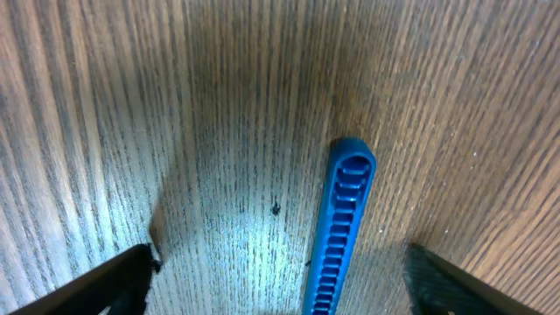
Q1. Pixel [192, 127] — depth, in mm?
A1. 77

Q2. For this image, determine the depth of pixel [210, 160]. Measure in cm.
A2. 8.2

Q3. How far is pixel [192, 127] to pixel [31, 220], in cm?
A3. 6.9

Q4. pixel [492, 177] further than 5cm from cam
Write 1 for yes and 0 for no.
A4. 1

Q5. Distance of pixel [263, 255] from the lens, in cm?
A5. 9.9

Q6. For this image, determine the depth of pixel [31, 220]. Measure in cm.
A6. 9.4

